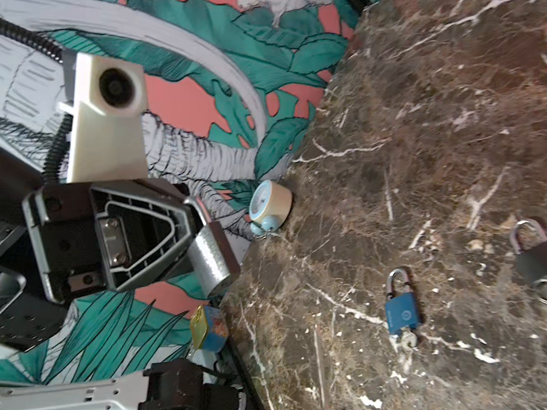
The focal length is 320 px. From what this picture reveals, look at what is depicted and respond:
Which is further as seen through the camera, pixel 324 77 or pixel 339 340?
pixel 324 77

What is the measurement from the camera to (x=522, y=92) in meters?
0.324

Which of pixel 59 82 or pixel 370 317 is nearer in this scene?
pixel 370 317

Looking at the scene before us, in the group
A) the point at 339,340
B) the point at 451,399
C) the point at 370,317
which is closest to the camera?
the point at 451,399

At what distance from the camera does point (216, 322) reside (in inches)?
26.33

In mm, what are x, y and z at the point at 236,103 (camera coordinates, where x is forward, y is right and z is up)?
(739, -69, 196)

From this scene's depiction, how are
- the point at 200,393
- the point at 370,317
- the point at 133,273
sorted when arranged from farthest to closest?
the point at 200,393
the point at 370,317
the point at 133,273

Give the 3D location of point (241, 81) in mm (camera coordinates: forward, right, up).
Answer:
(733, -59, 236)

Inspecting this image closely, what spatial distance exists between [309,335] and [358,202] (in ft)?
0.657

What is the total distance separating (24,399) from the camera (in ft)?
1.383

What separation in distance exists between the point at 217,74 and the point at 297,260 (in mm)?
397

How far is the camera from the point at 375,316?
0.367 m

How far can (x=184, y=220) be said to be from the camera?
0.184m

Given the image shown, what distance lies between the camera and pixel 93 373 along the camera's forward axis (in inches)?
29.62

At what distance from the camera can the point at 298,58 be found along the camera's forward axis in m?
0.765

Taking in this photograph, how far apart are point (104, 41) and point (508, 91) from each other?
0.633 metres

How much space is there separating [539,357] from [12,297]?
1.398 feet

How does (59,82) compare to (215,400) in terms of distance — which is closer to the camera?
(215,400)

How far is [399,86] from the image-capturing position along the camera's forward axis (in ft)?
1.685

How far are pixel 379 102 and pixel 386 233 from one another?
240mm

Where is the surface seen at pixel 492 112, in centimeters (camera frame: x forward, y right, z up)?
(34.4, 24.9, 9.9)

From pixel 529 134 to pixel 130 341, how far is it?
82.6 cm

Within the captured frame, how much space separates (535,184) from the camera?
0.271 m
